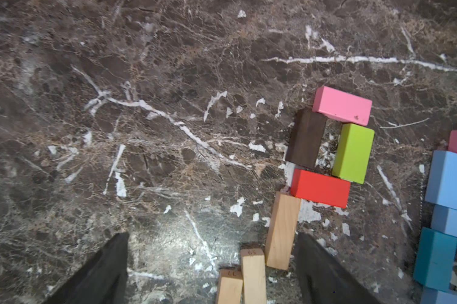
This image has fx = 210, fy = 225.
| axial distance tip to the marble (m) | 0.178 |
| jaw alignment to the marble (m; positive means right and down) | [-0.100, -0.037] |
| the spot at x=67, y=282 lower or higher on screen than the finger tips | lower |
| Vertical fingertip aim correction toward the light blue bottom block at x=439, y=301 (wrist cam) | down |
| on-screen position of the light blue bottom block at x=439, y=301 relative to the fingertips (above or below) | below |
